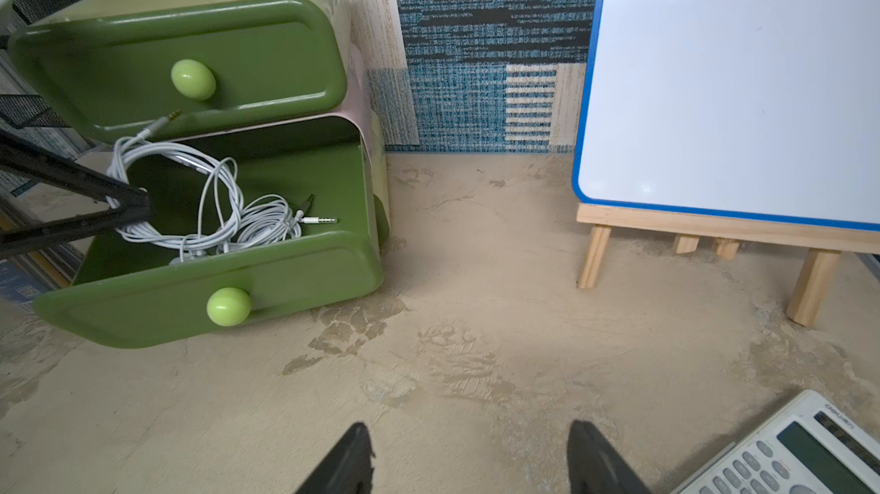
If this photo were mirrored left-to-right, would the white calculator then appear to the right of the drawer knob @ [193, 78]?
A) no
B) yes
A) no
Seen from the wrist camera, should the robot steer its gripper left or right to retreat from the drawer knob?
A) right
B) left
A) right
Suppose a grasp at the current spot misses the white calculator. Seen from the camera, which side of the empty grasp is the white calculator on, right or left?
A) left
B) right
B) right
